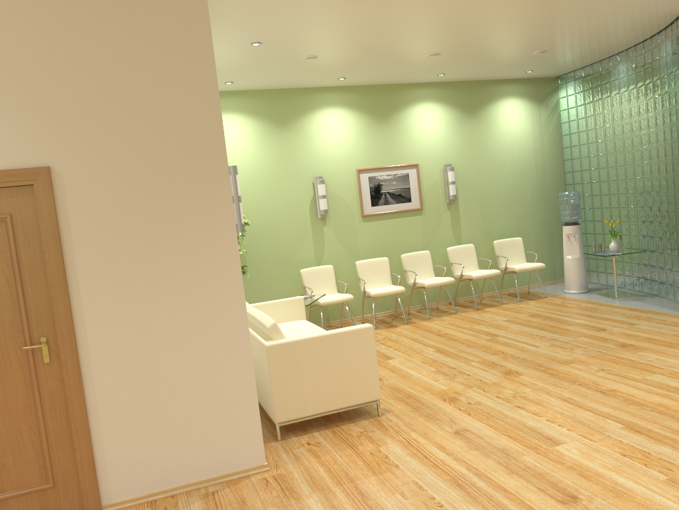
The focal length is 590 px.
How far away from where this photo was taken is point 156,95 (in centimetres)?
361

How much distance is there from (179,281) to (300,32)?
299cm

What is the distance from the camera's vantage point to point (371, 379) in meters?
4.65

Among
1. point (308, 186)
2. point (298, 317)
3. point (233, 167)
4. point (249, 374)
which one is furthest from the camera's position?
point (308, 186)

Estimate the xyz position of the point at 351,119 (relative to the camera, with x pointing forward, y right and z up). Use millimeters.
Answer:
(8380, 165, 1933)

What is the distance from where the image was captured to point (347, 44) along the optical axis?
613cm

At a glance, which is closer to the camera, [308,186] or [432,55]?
[432,55]

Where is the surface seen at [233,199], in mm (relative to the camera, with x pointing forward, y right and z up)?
(4214, -763, 397)

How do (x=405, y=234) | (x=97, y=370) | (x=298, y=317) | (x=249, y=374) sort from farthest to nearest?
(x=405, y=234), (x=298, y=317), (x=249, y=374), (x=97, y=370)

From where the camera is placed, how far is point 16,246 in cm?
340

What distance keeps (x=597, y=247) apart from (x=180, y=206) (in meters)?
6.60

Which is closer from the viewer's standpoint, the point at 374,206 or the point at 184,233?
the point at 184,233

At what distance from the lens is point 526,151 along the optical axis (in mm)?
9413

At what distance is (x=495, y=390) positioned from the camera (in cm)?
501

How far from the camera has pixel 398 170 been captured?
8.67 m

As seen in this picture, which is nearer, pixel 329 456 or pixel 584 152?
pixel 329 456

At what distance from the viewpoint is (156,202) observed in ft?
11.9

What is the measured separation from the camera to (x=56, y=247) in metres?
3.44

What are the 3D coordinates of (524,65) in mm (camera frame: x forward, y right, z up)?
(8294, 2605, 2670)

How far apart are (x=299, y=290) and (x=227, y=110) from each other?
8.59ft

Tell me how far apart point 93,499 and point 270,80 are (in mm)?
5393

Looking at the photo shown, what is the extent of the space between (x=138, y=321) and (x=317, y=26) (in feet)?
10.6

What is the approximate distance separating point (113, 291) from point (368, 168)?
5.43 metres
